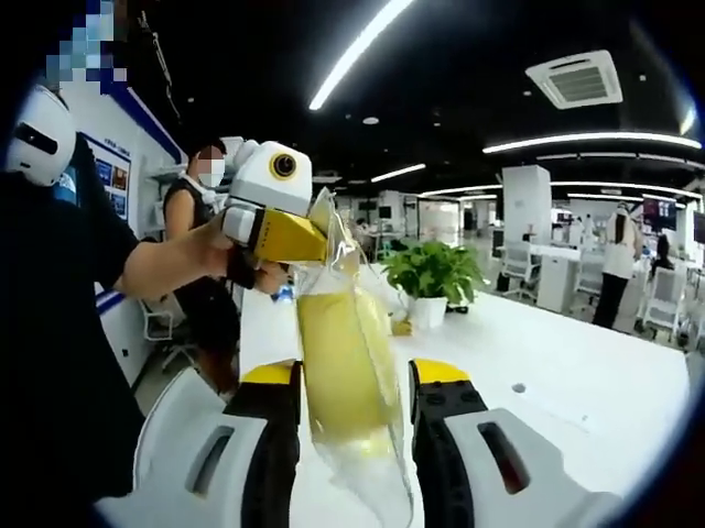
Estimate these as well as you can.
distance the surface at (426,325) and the surface at (480,151)
Give it in metres. Reply in plain English. Answer: In the real scene, the surface at (426,325) and the surface at (480,151) are separated by 4.51 metres, point to point.
Now find how far the surface at (532,233) is from the surface at (348,194). Give it in metres. Reply in plain English. Answer: The estimated distance from the surface at (532,233) to the surface at (348,194) is 4.57 metres.
Estimate depth: the surface at (333,219). Give it in metres. Reply in plain English. Answer: The camera is separated from the surface at (333,219) by 0.10 metres.
What's the z-distance of the surface at (373,206) from the camera in metres? Reply in plain English. Answer: Relative to the camera, the surface at (373,206) sits at a depth of 5.79 metres.
What distance is the surface at (426,325) from the camera at in metres? Reply in plain English. Answer: The depth at the surface at (426,325) is 0.78 metres.
For the log: distance between the surface at (522,106) and the surface at (373,206) in metres? Reply in plain English. Answer: The segment joining the surface at (522,106) and the surface at (373,206) has a length of 4.26 metres.
